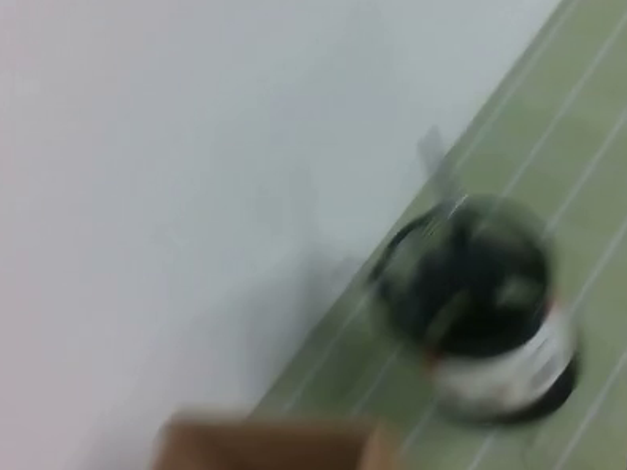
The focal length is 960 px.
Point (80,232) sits 439mm from the camera.
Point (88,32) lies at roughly 397mm from the camera.
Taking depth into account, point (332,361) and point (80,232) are 208mm apart.
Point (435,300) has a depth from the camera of 470mm.
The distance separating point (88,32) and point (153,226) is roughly 109mm.
